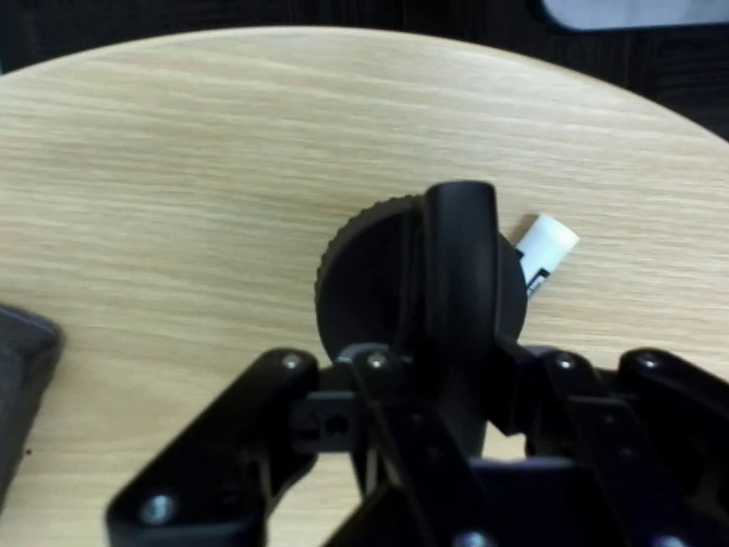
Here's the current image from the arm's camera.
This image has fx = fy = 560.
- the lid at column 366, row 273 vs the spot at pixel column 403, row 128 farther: spot at pixel column 403, row 128
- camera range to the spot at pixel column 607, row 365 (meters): 0.270
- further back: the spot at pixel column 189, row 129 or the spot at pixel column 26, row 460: spot at pixel column 26, row 460
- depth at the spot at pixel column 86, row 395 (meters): 0.249
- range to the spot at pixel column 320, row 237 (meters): 0.238
